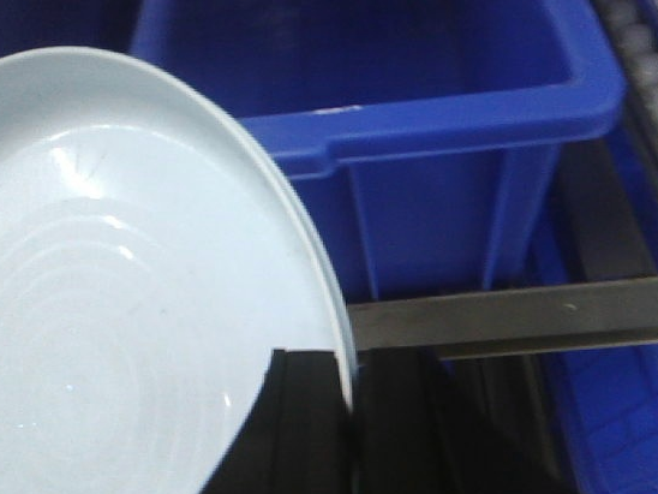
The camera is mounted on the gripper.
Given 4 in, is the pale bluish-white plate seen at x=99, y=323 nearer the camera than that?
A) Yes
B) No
B
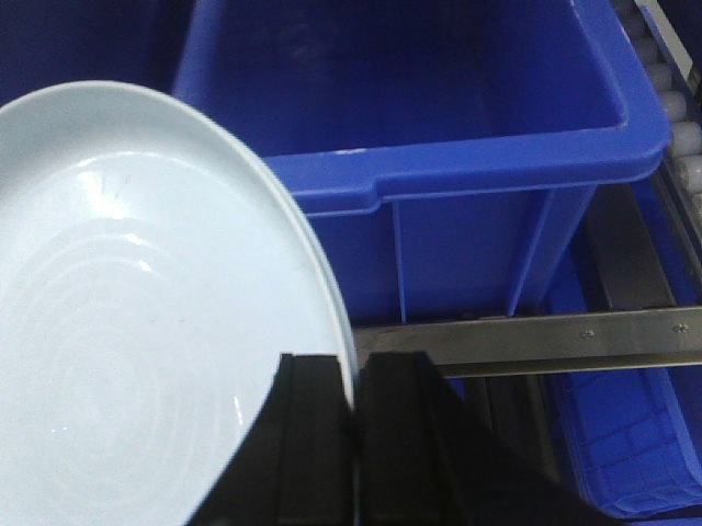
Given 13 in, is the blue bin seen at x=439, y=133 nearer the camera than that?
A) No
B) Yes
A
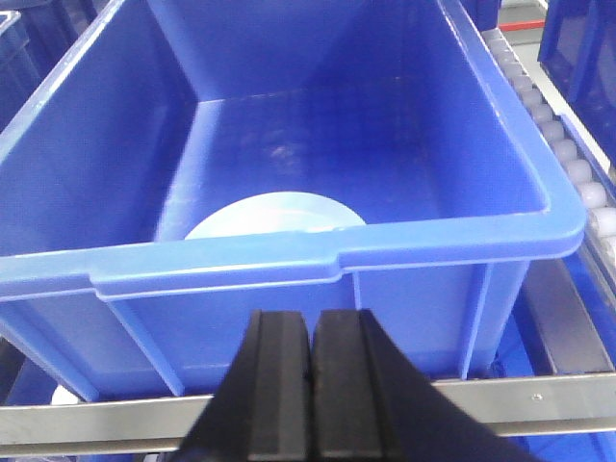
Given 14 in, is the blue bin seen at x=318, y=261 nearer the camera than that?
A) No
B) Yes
B
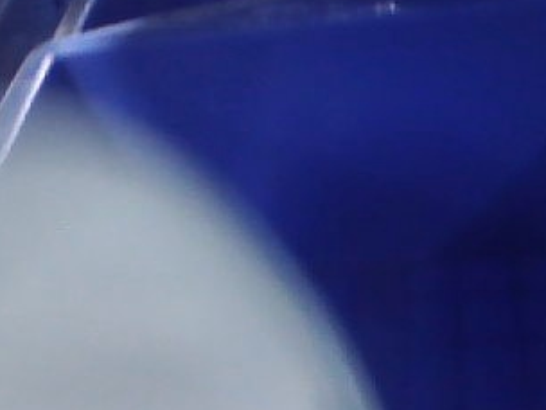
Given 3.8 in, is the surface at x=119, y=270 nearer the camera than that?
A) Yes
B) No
B
